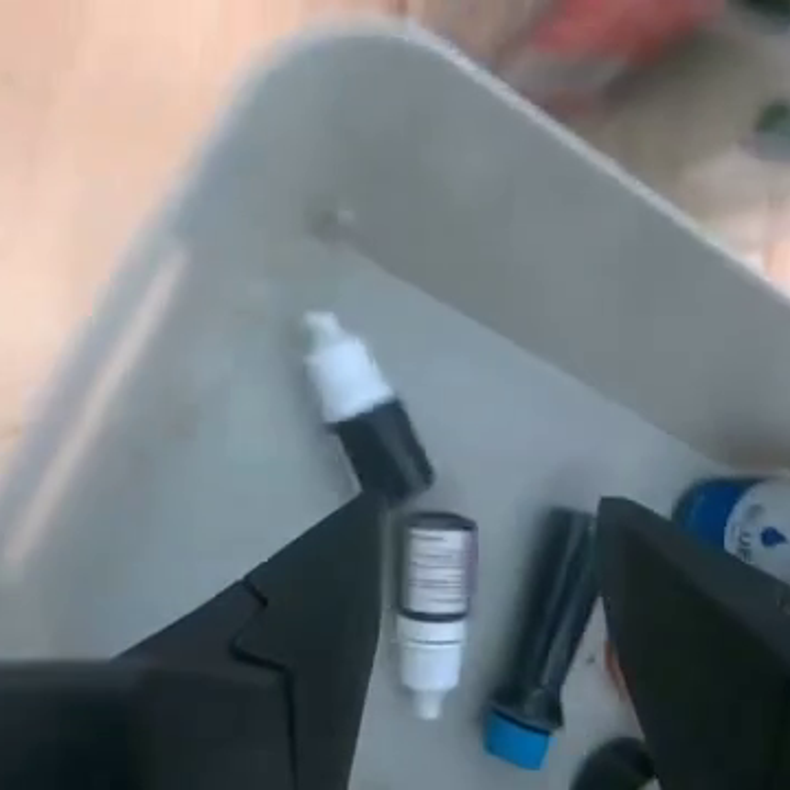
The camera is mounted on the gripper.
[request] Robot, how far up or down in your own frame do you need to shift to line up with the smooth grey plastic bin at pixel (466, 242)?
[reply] Up: 0.033 m.
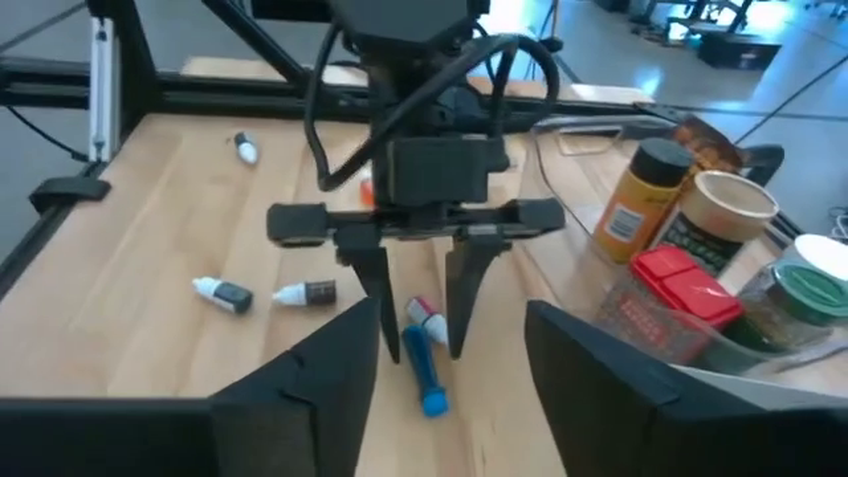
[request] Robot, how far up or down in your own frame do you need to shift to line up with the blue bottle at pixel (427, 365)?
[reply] Down: 0.130 m.
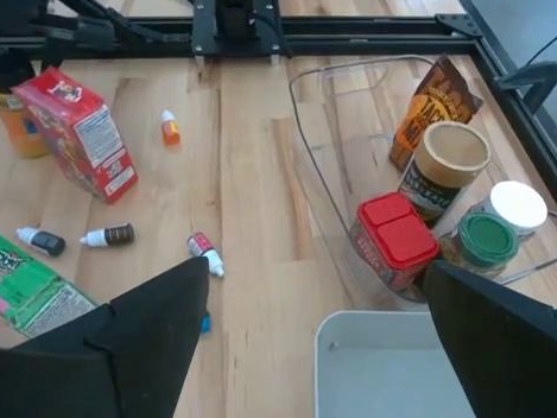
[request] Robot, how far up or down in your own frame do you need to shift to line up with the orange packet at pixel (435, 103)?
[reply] Up: 0.015 m.
